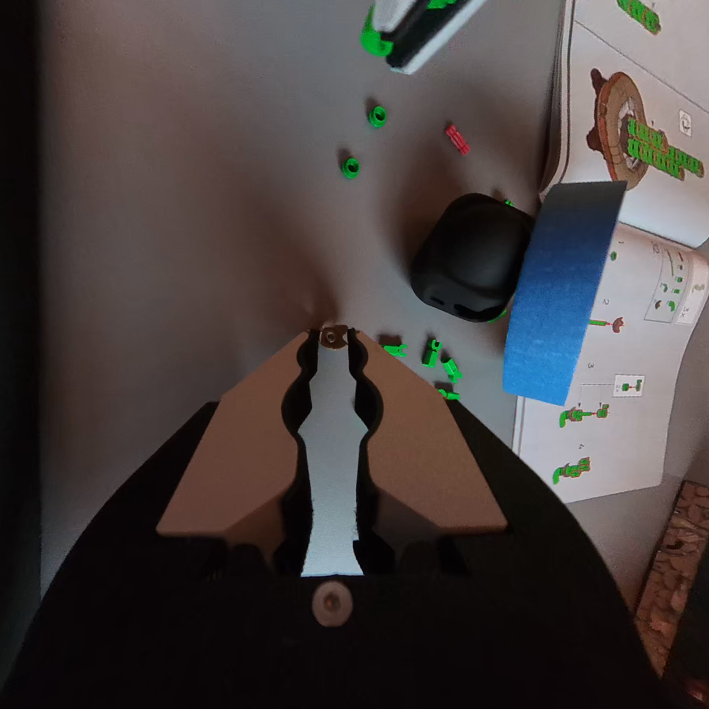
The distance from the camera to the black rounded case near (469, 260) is 14 cm.
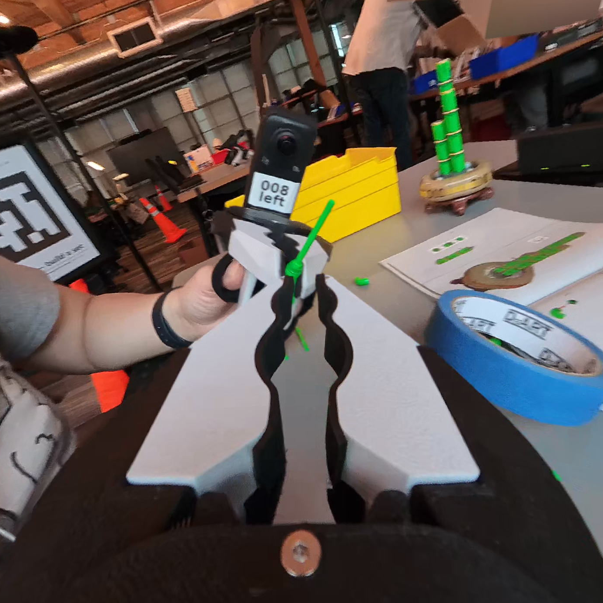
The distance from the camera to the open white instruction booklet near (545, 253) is 33 cm.
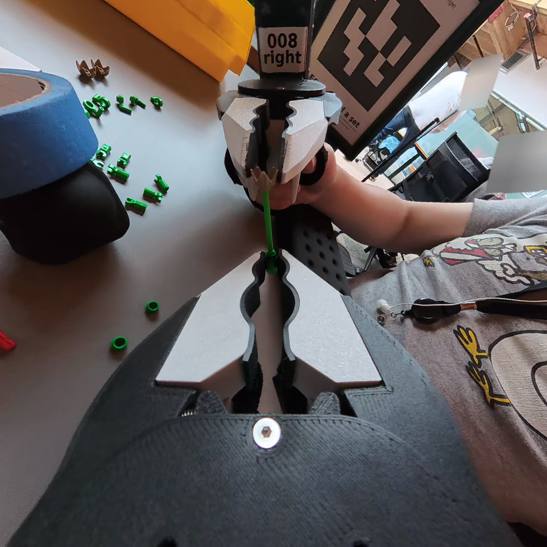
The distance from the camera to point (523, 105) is 435 cm.
